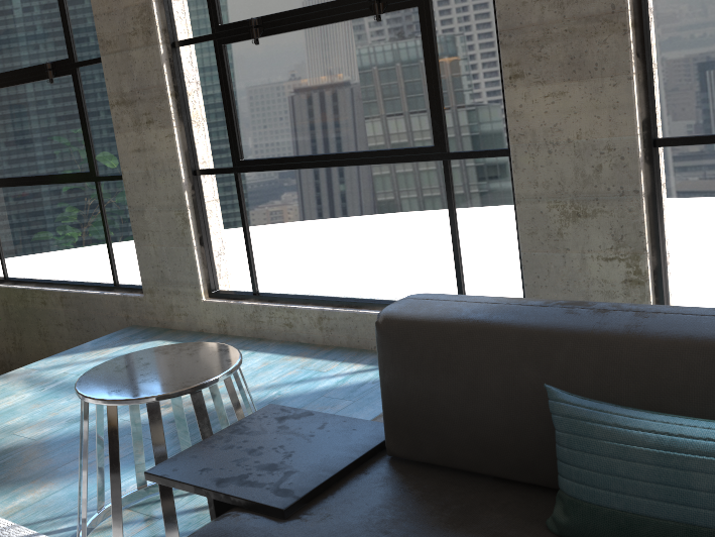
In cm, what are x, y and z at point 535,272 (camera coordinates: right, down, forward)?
(65, 1, 333)

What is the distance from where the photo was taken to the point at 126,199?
465 centimetres

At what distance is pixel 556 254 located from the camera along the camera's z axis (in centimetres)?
326

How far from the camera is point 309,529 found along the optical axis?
5.36ft

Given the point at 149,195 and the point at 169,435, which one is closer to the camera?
the point at 169,435

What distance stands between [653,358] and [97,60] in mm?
3809

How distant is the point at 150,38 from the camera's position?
4.23 meters

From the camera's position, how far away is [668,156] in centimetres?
302

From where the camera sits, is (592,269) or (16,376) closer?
(592,269)

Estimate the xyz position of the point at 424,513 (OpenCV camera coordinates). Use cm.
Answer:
(12, 44, 165)

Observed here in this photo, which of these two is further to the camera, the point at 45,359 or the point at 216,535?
the point at 45,359

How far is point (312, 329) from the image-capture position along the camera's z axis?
13.4 feet

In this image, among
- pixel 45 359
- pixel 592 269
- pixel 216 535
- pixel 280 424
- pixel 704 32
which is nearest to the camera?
pixel 216 535

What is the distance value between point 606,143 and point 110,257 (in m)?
2.95

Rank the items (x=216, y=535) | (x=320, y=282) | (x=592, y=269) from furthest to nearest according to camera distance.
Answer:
(x=320, y=282), (x=592, y=269), (x=216, y=535)

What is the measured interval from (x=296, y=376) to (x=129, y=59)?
1.85 m

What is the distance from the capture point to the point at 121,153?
458cm

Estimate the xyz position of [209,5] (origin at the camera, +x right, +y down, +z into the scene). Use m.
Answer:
(-0.68, -1.21, 4.04)

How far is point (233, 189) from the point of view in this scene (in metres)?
4.25

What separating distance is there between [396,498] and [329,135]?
2.34m

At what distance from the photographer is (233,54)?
13.3 feet

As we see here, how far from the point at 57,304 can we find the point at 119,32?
5.82ft

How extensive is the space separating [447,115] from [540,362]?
1972 mm
